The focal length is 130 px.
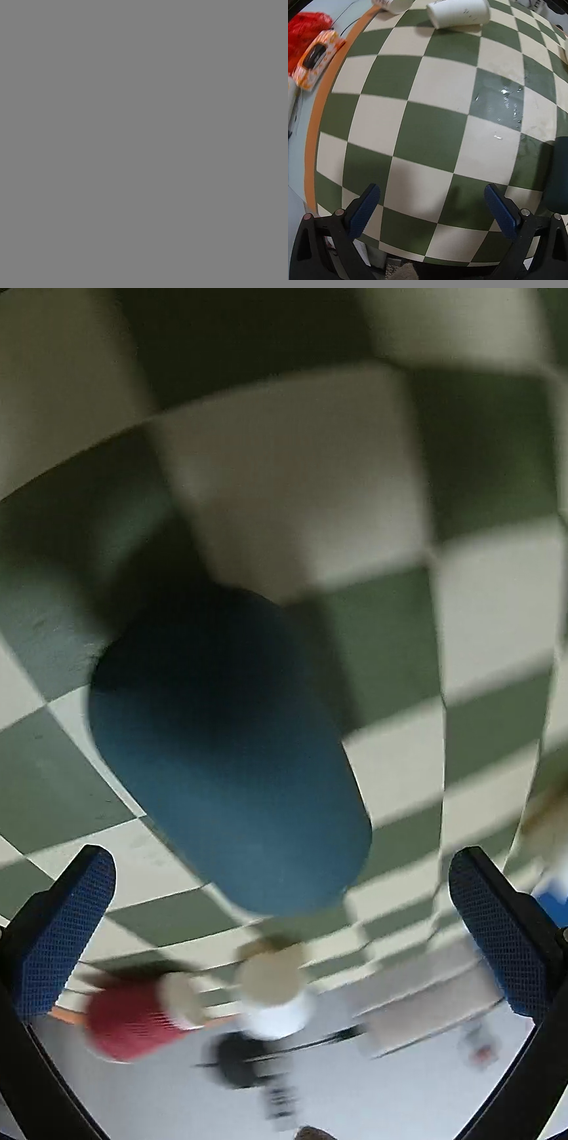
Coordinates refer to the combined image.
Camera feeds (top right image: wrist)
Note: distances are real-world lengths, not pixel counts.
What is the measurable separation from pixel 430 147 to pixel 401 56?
0.144 metres

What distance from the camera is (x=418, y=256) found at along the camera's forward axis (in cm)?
15.2

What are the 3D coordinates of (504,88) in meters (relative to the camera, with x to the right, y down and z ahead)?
(0.107, -0.073, 0.152)

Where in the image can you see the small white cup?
[393, 5]

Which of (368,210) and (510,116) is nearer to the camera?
(368,210)

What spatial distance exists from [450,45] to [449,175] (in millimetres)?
191

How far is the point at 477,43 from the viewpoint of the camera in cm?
15.9

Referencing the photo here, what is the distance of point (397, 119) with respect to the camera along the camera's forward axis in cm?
16.5

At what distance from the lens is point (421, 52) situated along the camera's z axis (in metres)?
0.167

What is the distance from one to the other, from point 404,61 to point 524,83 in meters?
0.186

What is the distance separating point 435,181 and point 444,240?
97mm

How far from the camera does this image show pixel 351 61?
0.182 metres

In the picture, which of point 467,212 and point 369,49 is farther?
point 369,49

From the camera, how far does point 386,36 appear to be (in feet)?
0.581

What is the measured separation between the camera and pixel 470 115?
0.156 meters

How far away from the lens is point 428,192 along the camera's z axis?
6.17 inches

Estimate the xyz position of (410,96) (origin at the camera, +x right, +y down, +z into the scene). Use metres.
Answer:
(-0.023, -0.056, 0.165)

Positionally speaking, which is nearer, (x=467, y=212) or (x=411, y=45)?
(x=467, y=212)
